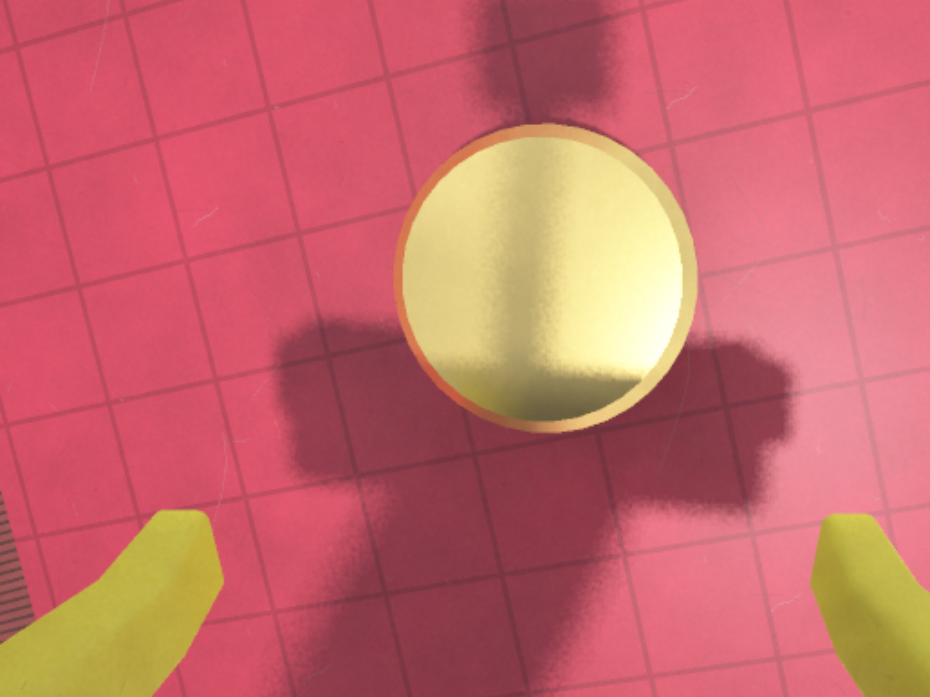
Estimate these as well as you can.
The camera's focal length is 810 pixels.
How far should you strafe to line up with the can at pixel x=546, y=278? Use centimetres.
right: 0.3 cm
how far left right up down to get on the point at x=513, y=690
Use centimetres.
left: 1.0 cm; down: 12.6 cm
After a 12 cm push forward along its pointing axis, is the end effector still shy of the can at pixel x=546, y=278?
no
With 20 cm more along my pointing direction, would I still be short of the point at x=513, y=690?
no
